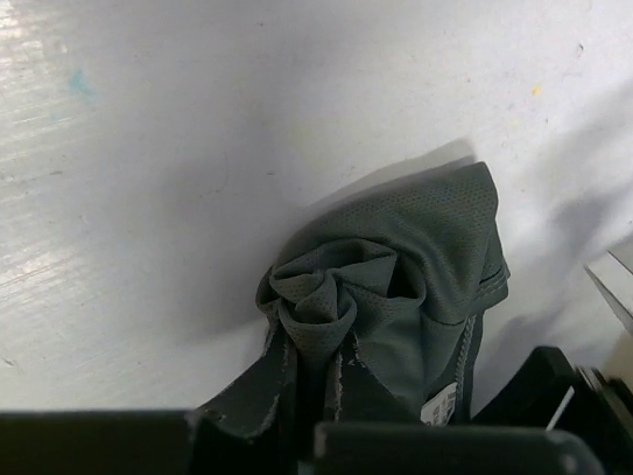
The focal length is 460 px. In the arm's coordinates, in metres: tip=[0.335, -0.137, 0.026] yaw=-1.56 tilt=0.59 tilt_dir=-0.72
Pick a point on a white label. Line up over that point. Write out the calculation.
White label: at (437, 411)
Going straight down, the gripper lands at: (303, 307)
Error right in the picture ≈ 0.061 m
Error up in the picture ≈ -0.066 m
Picture right, in the arm's axes = (cos(yaw), sin(yaw)) = (cos(-1.56), sin(-1.56)) = (0.011, -1.000)
Picture up, in the arm's axes = (-sin(yaw), cos(yaw)) = (1.000, 0.011)
Move = error right × picture right + error up × picture up = 0.061 × (0.011, -1.000) + (-0.066) × (1.000, 0.011) = (-0.065, -0.062) m
Goal = tip + move = (0.335, -0.137) + (-0.065, -0.062) = (0.270, -0.199) m
Length of the move = √((-0.065)² + (-0.062)²) = 0.090 m
Lined up already (within 0.02 m)? 0.090 ≥ 0.02, so no
